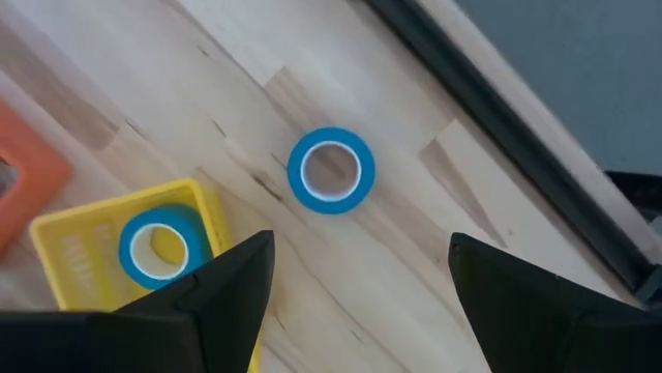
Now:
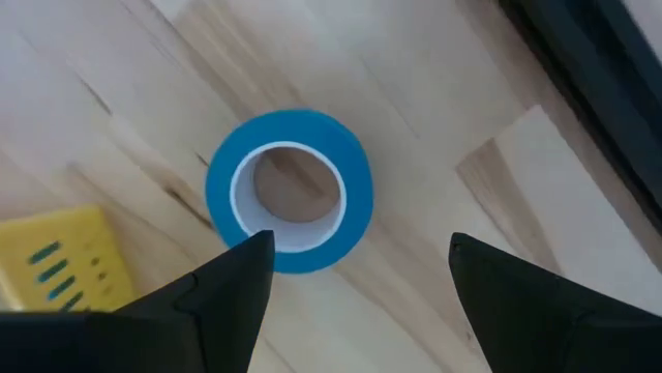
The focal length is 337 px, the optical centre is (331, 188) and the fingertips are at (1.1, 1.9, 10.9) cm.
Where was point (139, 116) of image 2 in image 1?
[241, 137]
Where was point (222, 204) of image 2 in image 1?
[297, 178]
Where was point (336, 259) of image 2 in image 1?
[352, 207]
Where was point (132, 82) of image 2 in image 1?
[239, 118]
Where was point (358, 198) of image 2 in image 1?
[367, 170]
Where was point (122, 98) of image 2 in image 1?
[232, 128]
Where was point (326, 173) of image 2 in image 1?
[349, 158]
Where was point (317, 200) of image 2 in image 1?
[342, 179]
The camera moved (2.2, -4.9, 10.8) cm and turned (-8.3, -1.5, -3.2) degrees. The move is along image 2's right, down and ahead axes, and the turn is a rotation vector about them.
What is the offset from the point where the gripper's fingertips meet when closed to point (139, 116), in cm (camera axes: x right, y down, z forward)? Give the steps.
Match in image 1: (241, 137)
Lens distortion: small
With the camera's turn undone = (241, 137) rotated by (8.3, 1.5, 3.2) degrees = (252, 81)
Parallax in x = 252 − 139 = 113 px
Pixels from centre = 252 − 331 = -79 px
Depth = (focal length × move right − pixels from centre × move ahead) ÷ parallax = (337 × 2.2 − (-79) × 10.8) ÷ 113 = (741.4 − (-853.2)) ÷ 113 = 1594.6 ÷ 113 = 14.1 cm
Right of the camera ≈ -8.2 cm
Down from the camera ≈ -3.0 cm
From the fingertips = (right, down, depth) − fingertips = (-8.2, -3.0, 14.1) − (1.1, 1.9, 10.9) = (-9.3, -4.9, 3.2) cm
Between the fingers? no
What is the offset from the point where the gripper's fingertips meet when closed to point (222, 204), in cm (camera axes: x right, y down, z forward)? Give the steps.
Match in image 1: (297, 178)
Lens distortion: small
With the camera's turn undone = (297, 178) rotated by (8.3, 1.5, 3.2) degrees = (307, 127)
Parallax in x = 307 − 222 = 85 px
Pixels from centre = 307 − 331 = -24 px
Depth = (focal length × move right − pixels from centre × move ahead) ÷ parallax = (337 × 2.2 − (-24) × 10.8) ÷ 85 = (741.4 − (-259.2)) ÷ 85 = 1000.6 ÷ 85 = 11.8 cm
Right of the camera = (x − centre x) × depth ÷ focal length = (222 − 331) × 11.8 ÷ 337 = -3.8 cm
Down from the camera = (y − centre y) × depth ÷ focal length = (204 − 188) × 11.8 ÷ 337 = 0.6 cm
From the fingertips = (right, down, depth) − fingertips = (-3.8, 0.6, 11.8) − (1.1, 1.9, 10.9) = (-4.9, -1.3, 0.9) cm
Between the fingers? maybe
